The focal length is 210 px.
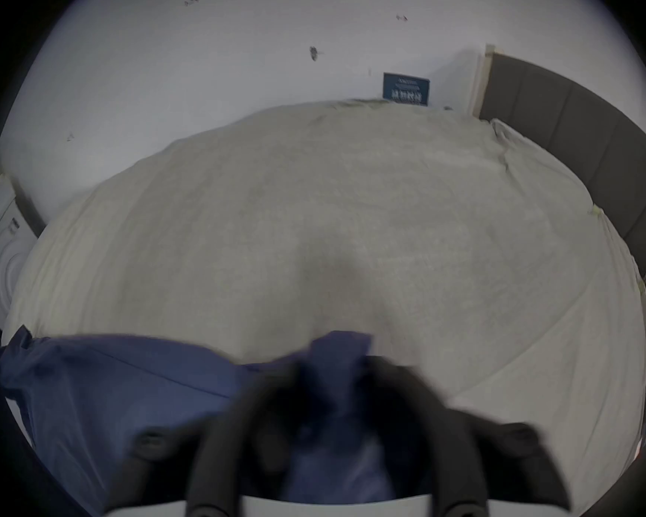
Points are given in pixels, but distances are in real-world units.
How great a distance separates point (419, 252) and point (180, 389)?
0.665 feet

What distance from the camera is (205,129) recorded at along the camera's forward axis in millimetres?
535

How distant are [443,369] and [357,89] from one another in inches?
29.42

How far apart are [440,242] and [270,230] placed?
14.7 cm

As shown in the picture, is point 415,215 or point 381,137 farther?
point 381,137

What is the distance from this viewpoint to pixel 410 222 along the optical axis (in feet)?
0.582

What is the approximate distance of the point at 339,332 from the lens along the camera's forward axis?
122 millimetres

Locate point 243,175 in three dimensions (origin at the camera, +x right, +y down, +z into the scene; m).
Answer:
(-0.103, -0.108, 0.250)

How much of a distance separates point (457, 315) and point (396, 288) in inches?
1.89

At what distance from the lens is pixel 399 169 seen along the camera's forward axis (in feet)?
0.772

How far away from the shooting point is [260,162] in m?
0.267

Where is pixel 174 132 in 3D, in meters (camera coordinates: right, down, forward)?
(-0.494, -0.418, 0.508)

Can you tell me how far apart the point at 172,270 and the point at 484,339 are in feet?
0.841

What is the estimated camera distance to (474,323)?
4.61 inches

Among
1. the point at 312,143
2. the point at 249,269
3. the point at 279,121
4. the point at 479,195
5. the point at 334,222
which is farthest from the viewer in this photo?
the point at 279,121

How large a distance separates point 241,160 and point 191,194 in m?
0.091

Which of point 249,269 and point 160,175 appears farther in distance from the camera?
point 160,175

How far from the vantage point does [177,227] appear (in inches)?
7.79

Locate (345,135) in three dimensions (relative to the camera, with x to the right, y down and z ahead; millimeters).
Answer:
(34, -204, 314)

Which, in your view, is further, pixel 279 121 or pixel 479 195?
pixel 279 121

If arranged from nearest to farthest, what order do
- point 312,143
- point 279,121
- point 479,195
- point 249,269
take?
point 249,269 → point 479,195 → point 312,143 → point 279,121

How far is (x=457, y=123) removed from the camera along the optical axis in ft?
1.333

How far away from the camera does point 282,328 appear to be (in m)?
0.127
